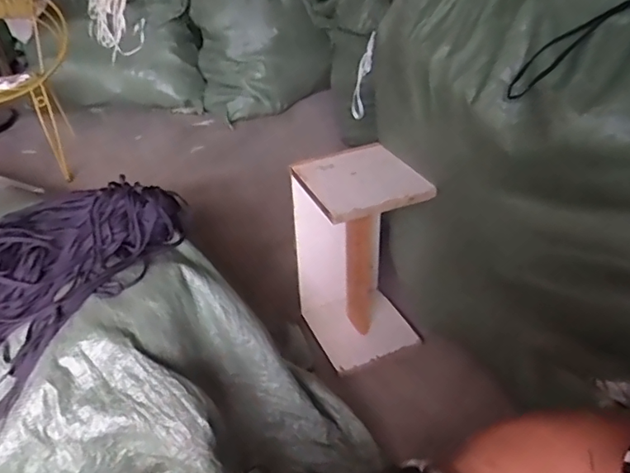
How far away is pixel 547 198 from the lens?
0.74m

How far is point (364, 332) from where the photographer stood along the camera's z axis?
1170 millimetres

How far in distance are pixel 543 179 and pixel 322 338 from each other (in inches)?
26.81

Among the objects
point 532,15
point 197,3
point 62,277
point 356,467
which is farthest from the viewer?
point 197,3

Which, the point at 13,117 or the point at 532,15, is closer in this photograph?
the point at 532,15

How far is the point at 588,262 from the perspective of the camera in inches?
29.21

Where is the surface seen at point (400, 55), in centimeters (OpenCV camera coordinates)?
(14.9, -31.4, 88.5)

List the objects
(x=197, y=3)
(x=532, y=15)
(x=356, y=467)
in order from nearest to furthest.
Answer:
(x=532, y=15)
(x=356, y=467)
(x=197, y=3)

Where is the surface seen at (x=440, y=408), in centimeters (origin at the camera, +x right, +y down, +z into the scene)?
(24.7, 33.8, 100.1)

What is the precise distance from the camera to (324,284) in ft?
3.94

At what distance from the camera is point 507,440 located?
0.31 metres

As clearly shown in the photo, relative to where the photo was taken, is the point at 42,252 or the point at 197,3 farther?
the point at 197,3

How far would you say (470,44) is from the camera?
2.457 ft

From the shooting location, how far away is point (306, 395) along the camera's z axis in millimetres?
930

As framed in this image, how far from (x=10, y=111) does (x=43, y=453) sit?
227.2 cm

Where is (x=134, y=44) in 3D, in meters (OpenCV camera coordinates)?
(-0.824, -0.875, 2.320)

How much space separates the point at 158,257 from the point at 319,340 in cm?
50.2

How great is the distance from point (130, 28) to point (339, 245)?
1801 mm

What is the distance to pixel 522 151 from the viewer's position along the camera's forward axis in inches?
28.37

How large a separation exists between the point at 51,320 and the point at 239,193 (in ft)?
4.54

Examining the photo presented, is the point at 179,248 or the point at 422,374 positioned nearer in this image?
the point at 179,248

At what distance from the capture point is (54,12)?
6.866 feet

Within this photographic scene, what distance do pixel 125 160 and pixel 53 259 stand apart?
1387mm
